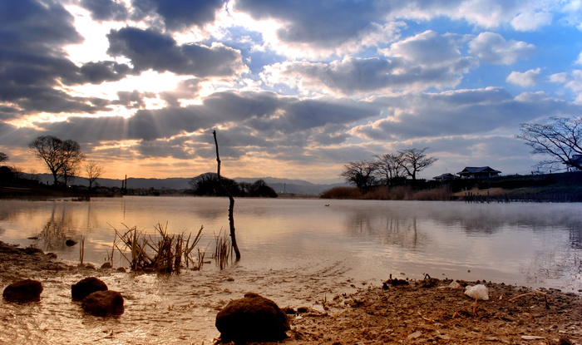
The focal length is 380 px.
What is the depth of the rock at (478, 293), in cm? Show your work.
Opposite edges: (464, 290), (488, 293)
Physical span: about 33.1 cm
Span in pixels = sqrt((488 - 464)^2 + (293 - 290)^2) = 24 px
Distance from the camera = focal length * physical span / span in pixels = 380 * 33.1 / 24 = 524.1 cm
